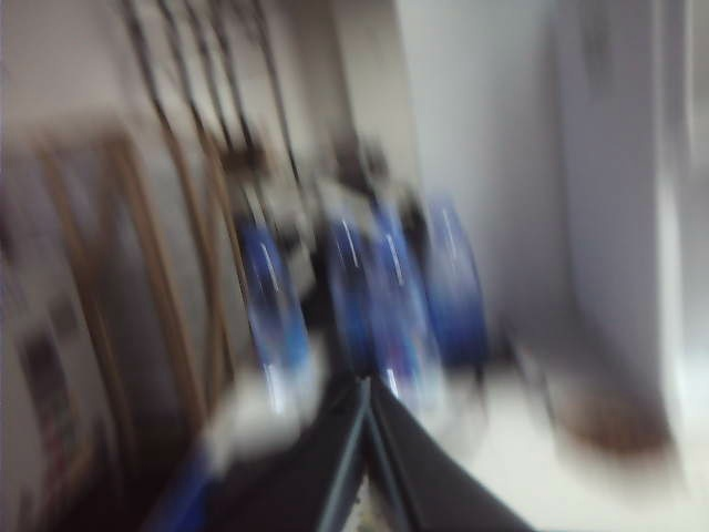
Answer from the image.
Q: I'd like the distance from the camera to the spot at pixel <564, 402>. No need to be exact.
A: Approx. 46 cm.
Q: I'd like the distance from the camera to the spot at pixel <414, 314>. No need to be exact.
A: Approx. 55 cm.
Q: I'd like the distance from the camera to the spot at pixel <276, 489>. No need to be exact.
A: Approx. 8 cm.
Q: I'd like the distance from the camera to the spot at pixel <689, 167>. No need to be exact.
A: Approx. 38 cm.
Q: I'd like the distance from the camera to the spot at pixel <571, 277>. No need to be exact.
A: Approx. 65 cm.
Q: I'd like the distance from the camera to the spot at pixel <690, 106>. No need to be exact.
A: Approx. 35 cm.
